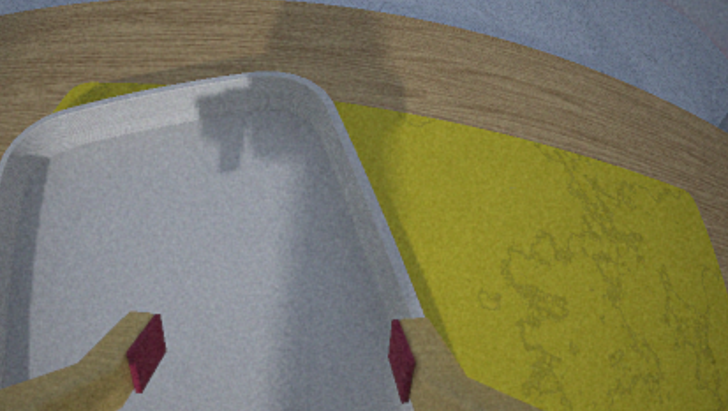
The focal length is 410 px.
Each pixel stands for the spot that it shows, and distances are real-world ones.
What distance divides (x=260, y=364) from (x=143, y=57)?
247 mm

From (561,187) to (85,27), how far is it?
16.32 inches

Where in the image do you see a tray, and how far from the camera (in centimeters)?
(230, 283), 16.9 centimeters

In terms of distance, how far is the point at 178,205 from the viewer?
7.42 inches

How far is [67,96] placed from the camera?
230 mm

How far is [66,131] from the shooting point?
0.189 meters

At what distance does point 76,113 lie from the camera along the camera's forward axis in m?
0.184

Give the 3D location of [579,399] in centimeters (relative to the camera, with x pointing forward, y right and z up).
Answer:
(16.6, 11.0, -9.2)

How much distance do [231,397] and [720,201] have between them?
44.5 cm

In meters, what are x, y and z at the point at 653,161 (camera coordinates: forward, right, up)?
(0.300, 0.259, 0.043)

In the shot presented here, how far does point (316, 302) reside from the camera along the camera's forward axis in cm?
17.2

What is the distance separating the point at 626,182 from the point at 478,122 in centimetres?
12.9

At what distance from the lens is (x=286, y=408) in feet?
0.467

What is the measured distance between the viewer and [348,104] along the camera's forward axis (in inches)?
10.17

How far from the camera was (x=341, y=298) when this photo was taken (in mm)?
175
